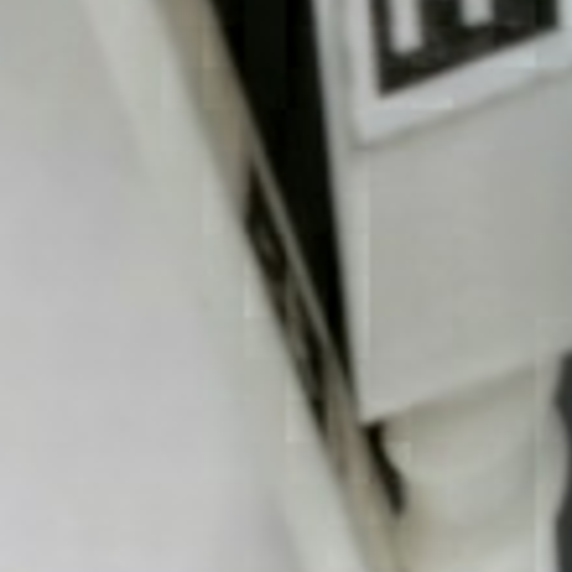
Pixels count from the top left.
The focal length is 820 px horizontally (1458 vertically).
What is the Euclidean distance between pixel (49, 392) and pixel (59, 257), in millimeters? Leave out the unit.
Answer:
13
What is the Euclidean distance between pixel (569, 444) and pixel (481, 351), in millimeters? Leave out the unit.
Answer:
41
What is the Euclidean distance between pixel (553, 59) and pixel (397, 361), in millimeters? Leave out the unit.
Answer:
27
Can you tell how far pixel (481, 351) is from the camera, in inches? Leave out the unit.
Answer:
3.9
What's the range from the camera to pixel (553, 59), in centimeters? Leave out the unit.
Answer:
9.1
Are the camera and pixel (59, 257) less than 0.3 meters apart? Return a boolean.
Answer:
true
